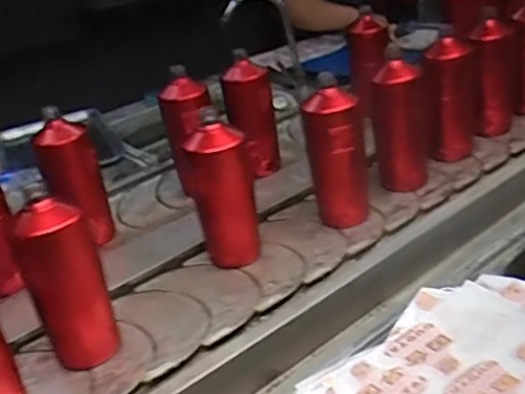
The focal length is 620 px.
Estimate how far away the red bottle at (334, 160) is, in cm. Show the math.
Edges: (324, 72), (350, 228)
Actual span ≈ 22.3 cm
Span in pixels = √((350 − 324)² + (228 − 72)²) = 158 px
Depth = focal length × actual span / span in pixels = 620 × 22.3 / 158 = 87.5 cm
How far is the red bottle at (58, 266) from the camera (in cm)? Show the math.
Edges: (31, 185), (95, 367)
Actual span ≈ 21.3 cm
Span in pixels = √((95 − 31)² + (367 − 185)²) = 193 px
Depth = focal length × actual span / span in pixels = 620 × 21.3 / 193 = 68.4 cm
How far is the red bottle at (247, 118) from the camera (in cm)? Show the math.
Edges: (240, 48), (258, 178)
Actual span ≈ 22.2 cm
Span in pixels = √((258 − 240)² + (178 − 48)²) = 131 px
Depth = focal length × actual span / span in pixels = 620 × 22.2 / 131 = 105.1 cm
